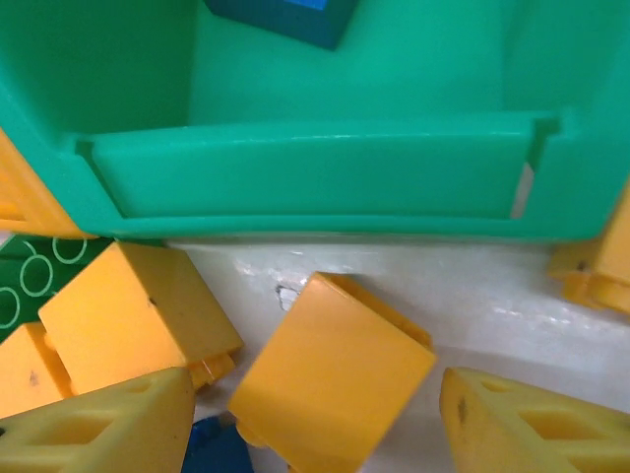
1. If the blue brick at (316, 22) and the yellow brick at (139, 314) are sorted by x with reverse=False, which ends up last, the blue brick at (316, 22) or the yellow brick at (139, 314)?
the blue brick
2. After a quarter turn clockwise of the image, which of the yellow brick at (139, 314) or the blue brick at (316, 22) lies closer to the left edge?
the yellow brick
3. If the blue brick at (316, 22) and the yellow brick at (139, 314) swapped places, which one would move rightward in the picture, the yellow brick at (139, 314) or the blue brick at (316, 22)?
the yellow brick
